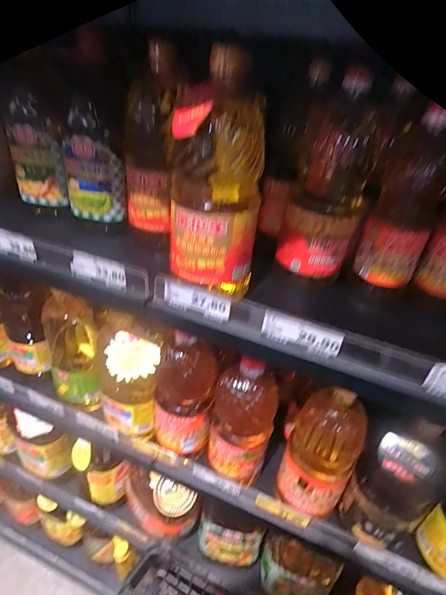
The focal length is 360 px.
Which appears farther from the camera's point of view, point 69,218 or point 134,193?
point 69,218

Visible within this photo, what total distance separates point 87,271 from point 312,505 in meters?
0.505

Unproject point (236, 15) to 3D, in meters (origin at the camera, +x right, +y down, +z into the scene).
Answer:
(0.014, -0.298, 0.386)

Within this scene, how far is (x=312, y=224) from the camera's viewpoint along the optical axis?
1.573 feet

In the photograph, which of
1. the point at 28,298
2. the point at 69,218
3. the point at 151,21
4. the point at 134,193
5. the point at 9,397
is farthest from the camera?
the point at 9,397

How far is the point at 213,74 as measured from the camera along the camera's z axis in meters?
0.367

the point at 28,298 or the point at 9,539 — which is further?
the point at 9,539

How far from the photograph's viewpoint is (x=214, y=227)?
41.5 centimetres

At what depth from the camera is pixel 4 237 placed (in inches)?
20.99

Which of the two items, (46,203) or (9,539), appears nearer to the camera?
(46,203)

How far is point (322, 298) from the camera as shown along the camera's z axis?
0.562 metres

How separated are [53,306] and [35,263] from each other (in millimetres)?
132

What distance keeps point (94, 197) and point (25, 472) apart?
2.776 feet

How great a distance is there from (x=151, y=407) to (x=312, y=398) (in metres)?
0.298

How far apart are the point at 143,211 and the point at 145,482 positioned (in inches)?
23.63

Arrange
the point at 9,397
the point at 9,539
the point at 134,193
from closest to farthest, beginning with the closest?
the point at 134,193 → the point at 9,397 → the point at 9,539

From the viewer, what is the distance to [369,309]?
1.780 feet

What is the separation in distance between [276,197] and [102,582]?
129.5 centimetres

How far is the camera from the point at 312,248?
0.498 meters

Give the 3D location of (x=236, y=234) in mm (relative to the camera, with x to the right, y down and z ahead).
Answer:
(15, -74, 427)

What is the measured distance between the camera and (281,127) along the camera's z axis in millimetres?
523

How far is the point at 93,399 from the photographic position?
752 millimetres

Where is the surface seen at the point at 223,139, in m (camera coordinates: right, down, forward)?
(0.000, -0.162, 0.375)
